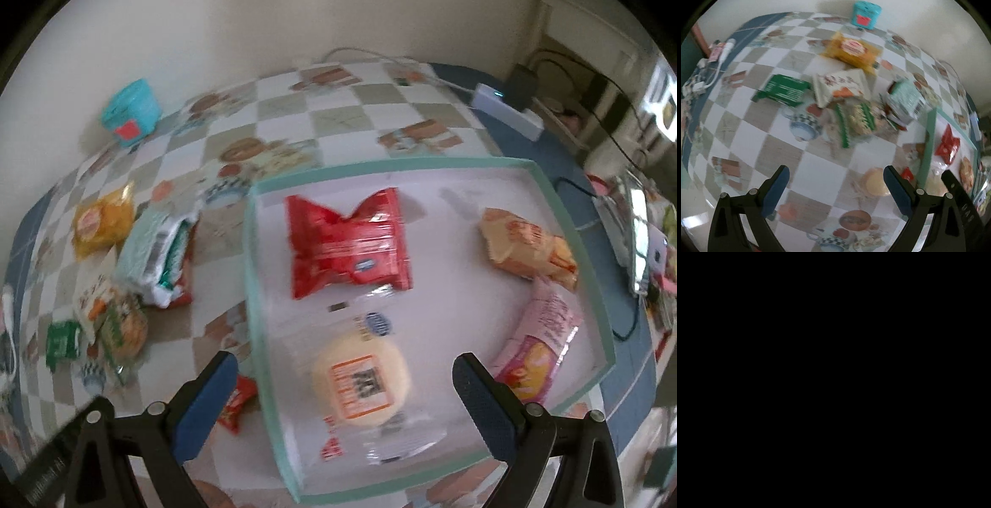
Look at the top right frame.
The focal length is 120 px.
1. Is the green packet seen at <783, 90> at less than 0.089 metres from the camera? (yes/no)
No
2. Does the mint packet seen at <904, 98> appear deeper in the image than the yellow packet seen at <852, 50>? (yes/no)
No
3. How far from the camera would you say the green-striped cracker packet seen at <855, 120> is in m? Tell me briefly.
About 0.161 metres.
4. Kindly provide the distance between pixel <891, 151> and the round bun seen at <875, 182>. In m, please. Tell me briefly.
approx 0.058 metres
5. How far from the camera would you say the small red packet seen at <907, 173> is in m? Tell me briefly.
0.162 metres or so.
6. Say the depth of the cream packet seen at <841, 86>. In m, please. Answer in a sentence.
Its depth is about 0.179 metres.
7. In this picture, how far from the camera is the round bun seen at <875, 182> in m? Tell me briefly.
Looks like 0.161 metres.
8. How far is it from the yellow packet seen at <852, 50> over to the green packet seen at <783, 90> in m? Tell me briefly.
About 0.136 metres apart.
